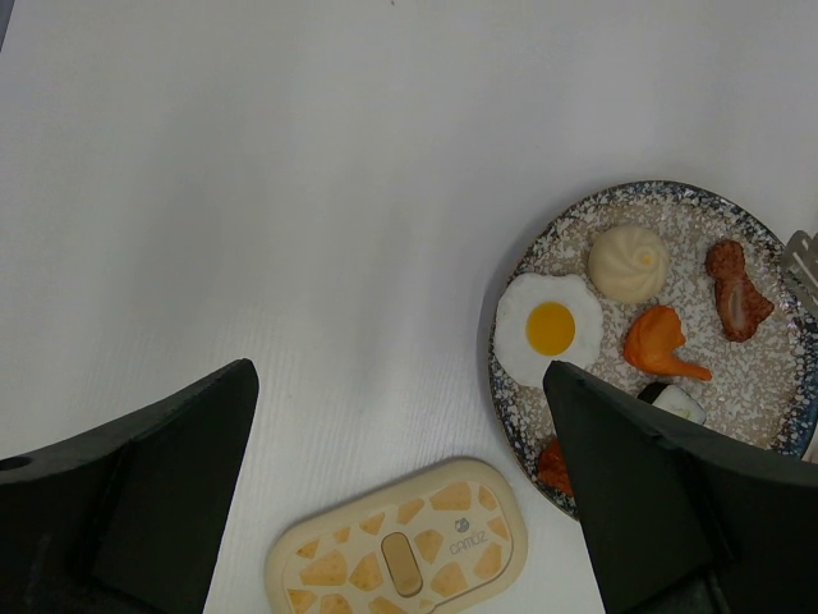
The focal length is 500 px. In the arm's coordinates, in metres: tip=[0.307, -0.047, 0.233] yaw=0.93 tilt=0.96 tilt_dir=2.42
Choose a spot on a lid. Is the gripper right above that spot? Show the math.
Lid: at (436, 543)
Going straight down, the gripper lands at: (369, 365)
Gap right in the picture ≈ 0.051 m
Gap up in the picture ≈ -0.127 m
Picture right, in the arm's axes = (cos(yaw), sin(yaw)) = (cos(0.93), sin(0.93)) = (0.598, 0.802)
Picture up, in the arm's axes = (-sin(yaw), cos(yaw)) = (-0.802, 0.598)
Move = gap right * picture right + gap up * picture up = 0.051 * (0.598, 0.802) + (-0.127) * (-0.802, 0.598) = (0.132, -0.035) m
Target = tip + move = (0.307, -0.047) + (0.132, -0.035) = (0.439, -0.082) m
Distance to move = sqrt(0.132^2 + (-0.035)^2) = 0.137 m
Lined up (within 0.02 m)? 0.137 >= 0.02, so no
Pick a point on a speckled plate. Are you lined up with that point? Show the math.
Speckled plate: at (759, 399)
Going straight down, the gripper lands at: (369, 365)
Gap right in the picture ≈ 0.314 m
Gap up in the picture ≈ -0.023 m
Picture right, in the arm's axes = (cos(yaw), sin(yaw)) = (cos(0.93), sin(0.93)) = (0.598, 0.802)
Picture up, in the arm's axes = (-sin(yaw), cos(yaw)) = (-0.802, 0.598)
Move = gap right * picture right + gap up * picture up = 0.314 * (0.598, 0.802) + (-0.023) * (-0.802, 0.598) = (0.206, 0.238) m
Target = tip + move = (0.307, -0.047) + (0.206, 0.238) = (0.513, 0.191) m
Distance to move = sqrt(0.206^2 + 0.238^2) = 0.315 m
Lined up (within 0.02 m)? 0.315 >= 0.02, so no
